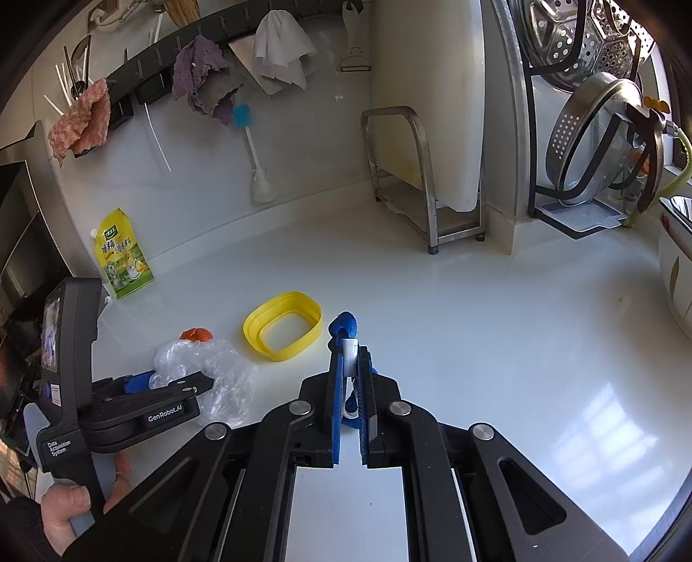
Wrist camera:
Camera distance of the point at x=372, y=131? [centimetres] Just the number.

37.1

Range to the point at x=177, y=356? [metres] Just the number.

0.201

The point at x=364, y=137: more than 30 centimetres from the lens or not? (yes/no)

yes

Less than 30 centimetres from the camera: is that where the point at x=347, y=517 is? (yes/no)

yes

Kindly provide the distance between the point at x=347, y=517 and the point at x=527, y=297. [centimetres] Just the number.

23.8

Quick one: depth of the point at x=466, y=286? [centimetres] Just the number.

24.7

